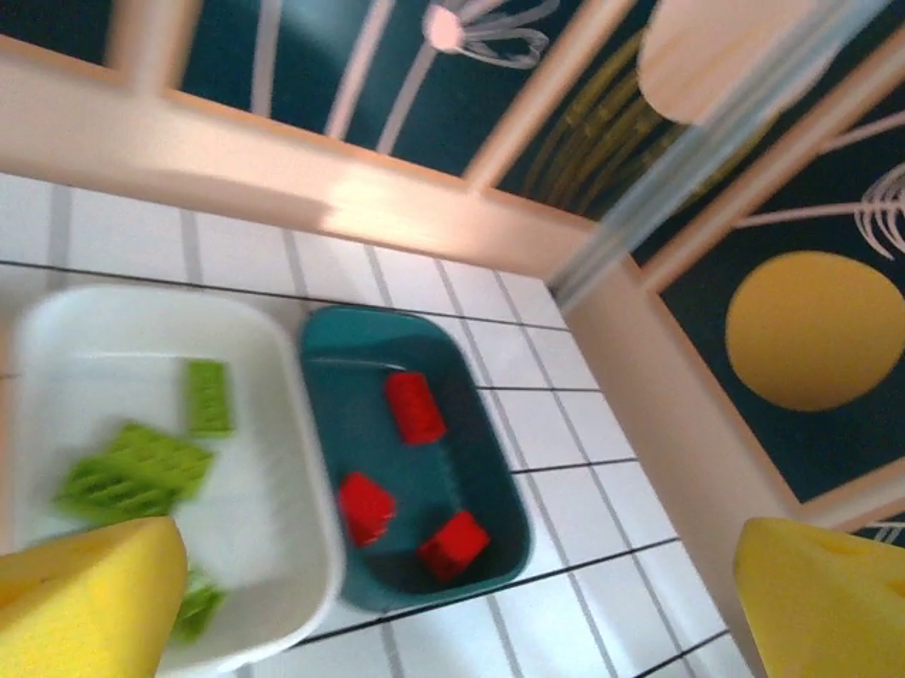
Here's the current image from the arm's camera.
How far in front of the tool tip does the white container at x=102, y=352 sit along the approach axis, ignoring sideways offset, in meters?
about 0.278 meters

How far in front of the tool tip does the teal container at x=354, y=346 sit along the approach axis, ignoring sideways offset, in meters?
about 0.386 meters

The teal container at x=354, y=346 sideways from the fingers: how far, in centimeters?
9.1 centimeters to the left

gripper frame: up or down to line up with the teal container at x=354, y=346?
down

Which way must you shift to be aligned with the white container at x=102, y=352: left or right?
left

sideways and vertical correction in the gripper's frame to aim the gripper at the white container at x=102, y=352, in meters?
0.249 meters to the left, 0.109 meters down

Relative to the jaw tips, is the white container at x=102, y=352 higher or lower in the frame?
higher

